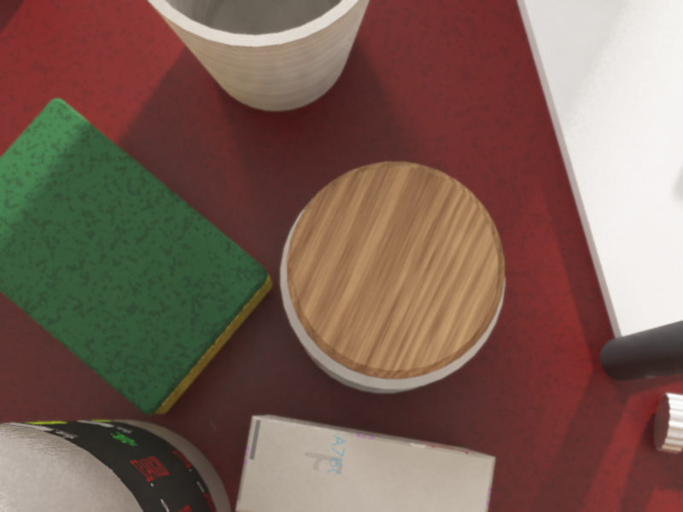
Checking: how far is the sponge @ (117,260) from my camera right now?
Somewhere near 14.8 inches.

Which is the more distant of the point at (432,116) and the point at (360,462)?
That's the point at (432,116).

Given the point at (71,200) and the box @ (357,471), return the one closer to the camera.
The nearer one is the box @ (357,471).

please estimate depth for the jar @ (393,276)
It's roughly 12.3 inches from the lens.

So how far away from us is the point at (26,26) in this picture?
16.5 inches.

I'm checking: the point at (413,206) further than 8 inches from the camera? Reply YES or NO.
YES

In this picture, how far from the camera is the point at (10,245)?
Looks like 14.8 inches.

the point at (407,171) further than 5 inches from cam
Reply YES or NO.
YES

